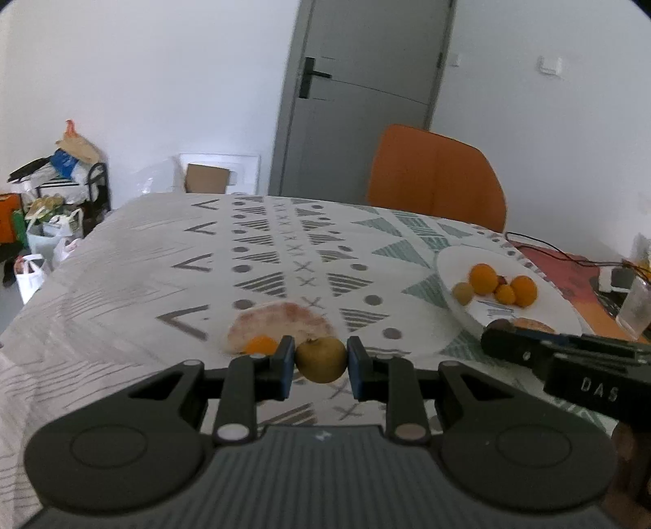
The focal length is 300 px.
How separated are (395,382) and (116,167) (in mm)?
1908

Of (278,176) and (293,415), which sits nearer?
(293,415)

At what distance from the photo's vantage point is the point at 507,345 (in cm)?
15.5

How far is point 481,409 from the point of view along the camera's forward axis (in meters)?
0.062

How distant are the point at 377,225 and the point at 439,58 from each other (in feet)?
5.344

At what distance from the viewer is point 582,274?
53.4 cm

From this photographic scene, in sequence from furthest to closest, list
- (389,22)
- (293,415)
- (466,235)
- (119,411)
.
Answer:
(389,22) > (466,235) > (293,415) > (119,411)

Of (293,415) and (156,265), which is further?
(156,265)

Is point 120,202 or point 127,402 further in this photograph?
point 120,202

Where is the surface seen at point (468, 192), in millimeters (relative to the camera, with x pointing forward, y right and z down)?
(812, 435, -238)

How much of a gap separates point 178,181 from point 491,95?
64.30 inches

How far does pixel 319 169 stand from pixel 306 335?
61.69 inches

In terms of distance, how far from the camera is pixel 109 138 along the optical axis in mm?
1292

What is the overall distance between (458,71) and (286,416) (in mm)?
1812

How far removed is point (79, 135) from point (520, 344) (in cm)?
203.9

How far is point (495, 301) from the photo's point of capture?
332 millimetres

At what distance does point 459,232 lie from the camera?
0.523 metres

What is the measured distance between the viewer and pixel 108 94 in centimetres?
115.0

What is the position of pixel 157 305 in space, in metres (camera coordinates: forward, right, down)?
(0.233, -0.143, 0.029)

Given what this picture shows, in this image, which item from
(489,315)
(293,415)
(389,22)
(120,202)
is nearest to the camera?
(293,415)

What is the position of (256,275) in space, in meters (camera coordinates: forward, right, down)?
(0.293, -0.065, 0.003)

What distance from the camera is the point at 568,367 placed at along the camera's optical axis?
3.84 inches

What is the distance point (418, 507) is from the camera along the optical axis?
0.038 metres
